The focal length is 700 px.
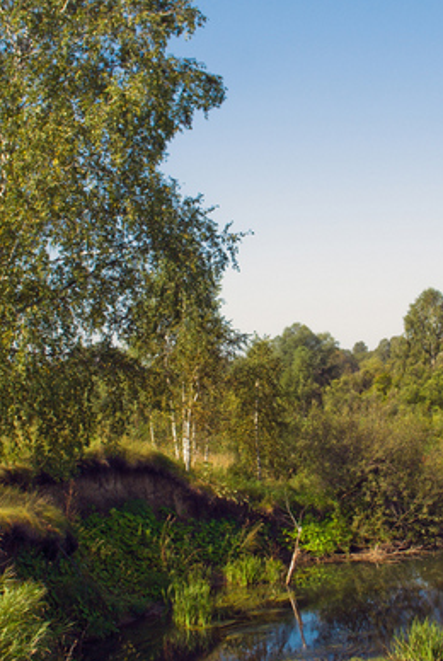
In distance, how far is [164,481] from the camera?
68.7 ft

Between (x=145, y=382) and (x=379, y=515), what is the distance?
12200 mm

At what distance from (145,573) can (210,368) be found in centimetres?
966

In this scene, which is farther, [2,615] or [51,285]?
[51,285]

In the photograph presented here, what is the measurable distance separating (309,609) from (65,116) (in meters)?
11.8

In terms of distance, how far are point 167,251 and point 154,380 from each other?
274cm

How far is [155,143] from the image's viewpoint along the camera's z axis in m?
13.7

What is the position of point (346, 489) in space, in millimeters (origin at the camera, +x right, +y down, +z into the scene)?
(4397, 5555, 24555)

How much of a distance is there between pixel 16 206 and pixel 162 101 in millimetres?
3531

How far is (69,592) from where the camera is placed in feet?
42.6

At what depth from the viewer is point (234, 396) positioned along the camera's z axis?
26.3 meters

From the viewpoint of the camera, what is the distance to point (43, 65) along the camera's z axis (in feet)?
41.4

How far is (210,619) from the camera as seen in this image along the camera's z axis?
14981 mm

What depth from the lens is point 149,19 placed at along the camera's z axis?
44.1 feet

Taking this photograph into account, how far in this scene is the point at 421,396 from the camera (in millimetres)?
58375

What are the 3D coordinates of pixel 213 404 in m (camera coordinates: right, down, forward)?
(-0.26, 2.72, 26.11)

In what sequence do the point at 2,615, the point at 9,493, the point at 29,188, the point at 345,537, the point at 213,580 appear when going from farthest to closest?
the point at 345,537, the point at 213,580, the point at 9,493, the point at 29,188, the point at 2,615

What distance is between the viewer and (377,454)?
79.7 feet

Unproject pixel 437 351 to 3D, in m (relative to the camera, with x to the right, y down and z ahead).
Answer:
(24.21, 2.37, 77.48)

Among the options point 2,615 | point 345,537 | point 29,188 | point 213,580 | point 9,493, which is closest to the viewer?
point 2,615

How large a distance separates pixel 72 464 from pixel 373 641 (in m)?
6.89

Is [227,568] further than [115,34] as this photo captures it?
Yes

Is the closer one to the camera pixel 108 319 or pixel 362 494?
pixel 108 319
